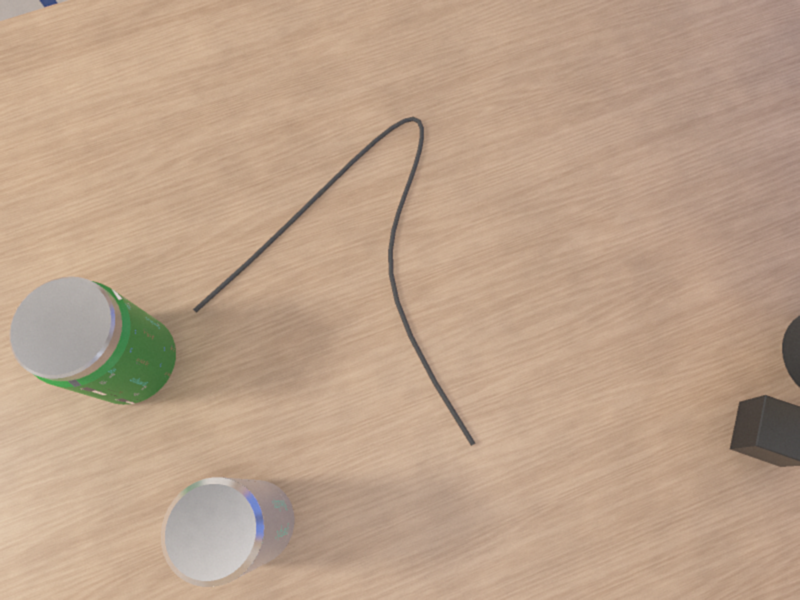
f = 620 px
Q1. Estimate how far from the lens the point at <252, 555> is. Measure in cm.
A1. 39.2 centimetres

Q2. the jar at <91, 341> vs the point at <129, 293>, which is further away
A2. the point at <129, 293>

Q3. Guess how far the cube at <768, 431> is from the lens. Measure in cm.
A3. 48.6 centimetres

Q4. Give the depth of the point at <168, 554> relative to the camera. Measure in cm.
A4. 39.1 centimetres

Q5. Give me the range from the camera to the point at <144, 375>. Measure in cm.
A5. 49.7 centimetres

Q6. Under 73 centimetres from the camera, the point at <263, 535>?
A6. yes

